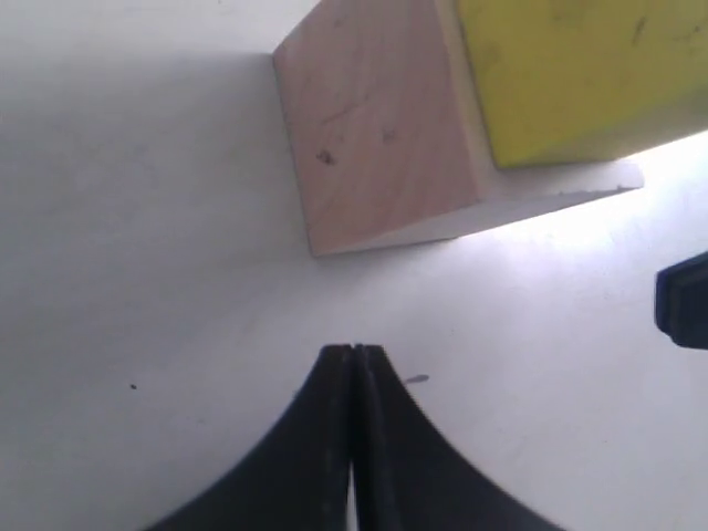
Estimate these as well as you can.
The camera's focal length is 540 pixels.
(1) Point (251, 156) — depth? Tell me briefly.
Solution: It's about 7.4 inches away.
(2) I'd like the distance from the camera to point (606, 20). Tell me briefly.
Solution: The depth is 4.4 inches.
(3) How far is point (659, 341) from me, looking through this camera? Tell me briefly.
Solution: It's roughly 12.7 inches from the lens.
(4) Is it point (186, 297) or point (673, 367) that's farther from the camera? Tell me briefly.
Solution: I'd go with point (673, 367).
